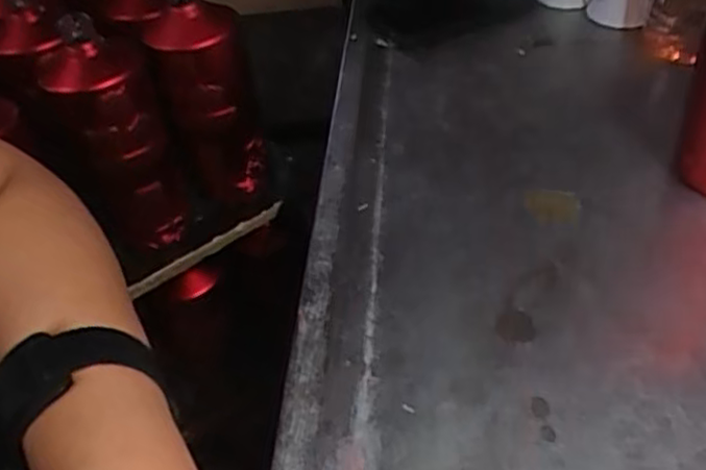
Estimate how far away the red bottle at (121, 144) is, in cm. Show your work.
Edge pixels: (59, 18), (182, 236)
Real size ≈ 22.1 cm
Size in pixels = sqrt((182 - 59)^2 + (236 - 18)^2) = 250 px
Focal length ≈ 710 px
Distance = focal length * real size / size in pixels = 710 * 22.1 / 250 = 62.8 cm
